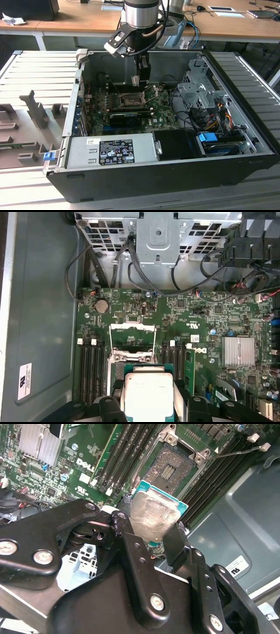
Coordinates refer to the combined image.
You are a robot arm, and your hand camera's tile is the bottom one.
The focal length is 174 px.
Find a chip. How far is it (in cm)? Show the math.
Position in the image: (155, 513)
Edges: (131, 503), (171, 526)
Apparent size = sqrt((171 - 131)^2 + (526 - 503)^2) = 46 px
True size: about 3.9 cm
Depth = focal length * true size / apparent size = 174 * 3.9 / 46 = 14.8 cm
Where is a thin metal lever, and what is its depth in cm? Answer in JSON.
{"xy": [236, 453], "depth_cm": 21.7}
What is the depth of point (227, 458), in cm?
22.6
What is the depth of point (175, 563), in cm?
12.5
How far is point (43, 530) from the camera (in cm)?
7.1
